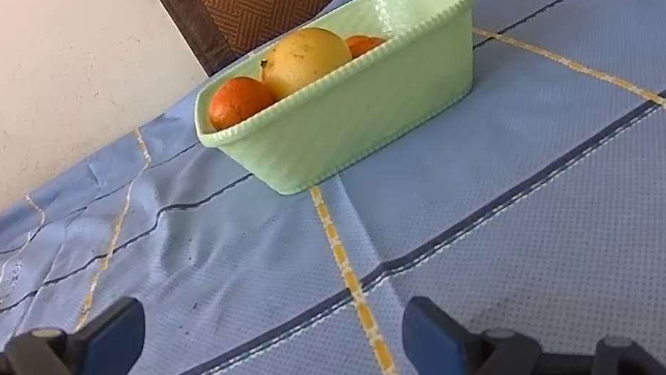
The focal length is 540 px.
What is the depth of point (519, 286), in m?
0.16
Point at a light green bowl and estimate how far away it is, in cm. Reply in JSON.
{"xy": [365, 104], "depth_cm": 27.3}
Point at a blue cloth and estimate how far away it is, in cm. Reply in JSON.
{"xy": [566, 208], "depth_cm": 17.9}
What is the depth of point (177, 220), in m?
0.34
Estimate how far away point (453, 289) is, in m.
0.18
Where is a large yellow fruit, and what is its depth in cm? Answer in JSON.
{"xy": [305, 54], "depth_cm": 32.0}
